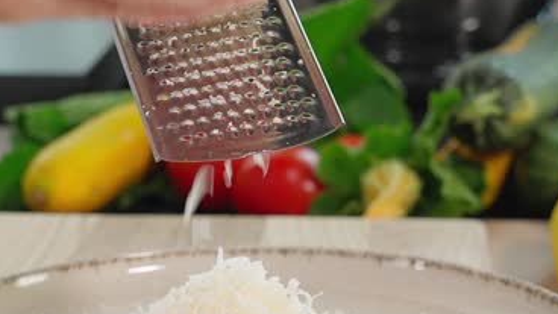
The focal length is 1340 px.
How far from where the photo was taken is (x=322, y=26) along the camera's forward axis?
4.46ft

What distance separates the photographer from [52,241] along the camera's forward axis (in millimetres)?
1053

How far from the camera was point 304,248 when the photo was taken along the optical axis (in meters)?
0.89

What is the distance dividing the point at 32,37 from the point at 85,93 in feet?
0.99

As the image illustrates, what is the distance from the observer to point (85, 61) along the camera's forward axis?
5.40ft

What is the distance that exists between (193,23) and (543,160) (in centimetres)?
55

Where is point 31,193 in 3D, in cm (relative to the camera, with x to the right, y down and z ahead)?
(-22, 3, 121)

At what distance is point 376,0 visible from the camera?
1.55 metres

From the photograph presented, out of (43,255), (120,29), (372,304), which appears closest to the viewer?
(120,29)

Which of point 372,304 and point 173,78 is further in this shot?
point 372,304

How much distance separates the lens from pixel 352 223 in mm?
1092

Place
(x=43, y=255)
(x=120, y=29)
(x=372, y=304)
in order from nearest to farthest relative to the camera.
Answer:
(x=120, y=29) < (x=372, y=304) < (x=43, y=255)

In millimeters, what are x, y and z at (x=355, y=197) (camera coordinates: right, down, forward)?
(69, 37, 1202)

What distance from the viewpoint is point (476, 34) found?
1576 millimetres

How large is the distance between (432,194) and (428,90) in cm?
38

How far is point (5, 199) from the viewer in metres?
1.24

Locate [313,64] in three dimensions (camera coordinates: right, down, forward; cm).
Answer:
(2, -5, 74)

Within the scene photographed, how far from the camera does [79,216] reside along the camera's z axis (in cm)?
111

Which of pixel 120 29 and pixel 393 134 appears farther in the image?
pixel 393 134

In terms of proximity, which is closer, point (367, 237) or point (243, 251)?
point (243, 251)

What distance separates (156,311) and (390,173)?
18.0 inches

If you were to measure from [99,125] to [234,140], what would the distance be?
53cm

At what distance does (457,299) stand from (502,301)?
3cm
